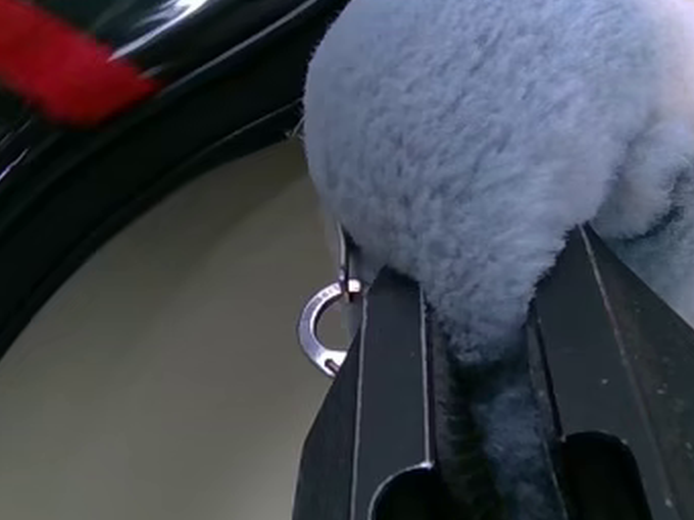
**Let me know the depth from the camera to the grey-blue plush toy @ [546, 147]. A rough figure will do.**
The camera is 75 mm from the grey-blue plush toy @ [546, 147].

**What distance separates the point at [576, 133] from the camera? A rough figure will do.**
Maybe 76 mm.

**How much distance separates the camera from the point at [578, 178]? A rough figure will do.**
The depth is 77 mm.

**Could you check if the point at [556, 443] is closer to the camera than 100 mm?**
Yep

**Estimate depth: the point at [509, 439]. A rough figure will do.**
It's about 76 mm away.

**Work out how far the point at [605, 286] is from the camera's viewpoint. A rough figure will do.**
Its depth is about 72 mm.

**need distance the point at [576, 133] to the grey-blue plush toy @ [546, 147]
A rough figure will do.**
4 mm or so.

